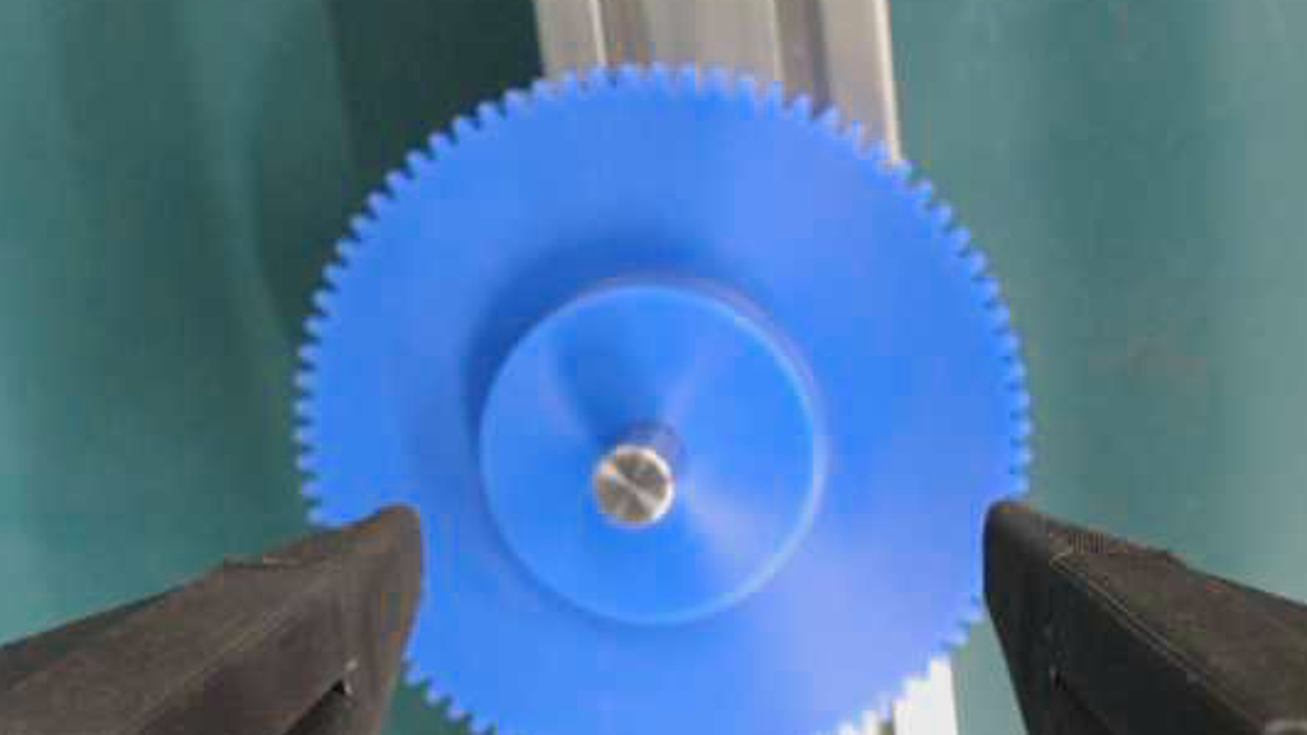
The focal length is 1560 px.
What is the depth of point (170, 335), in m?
0.317
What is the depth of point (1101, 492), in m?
0.310
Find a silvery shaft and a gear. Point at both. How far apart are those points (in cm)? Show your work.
Silvery shaft: pixel (632, 483), depth: about 23.2 cm
Gear: pixel (799, 303), depth: about 25.0 cm
Difference in the image plane: about 3.8 cm
Depth difference = 25.0 - 23.2 = 1.8 cm
Distance = sqrt(difference in the image plane^2 + depth difference^2) = sqrt(3.8^2 + 1.8^2) = 4.2 cm
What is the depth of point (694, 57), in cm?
26.7
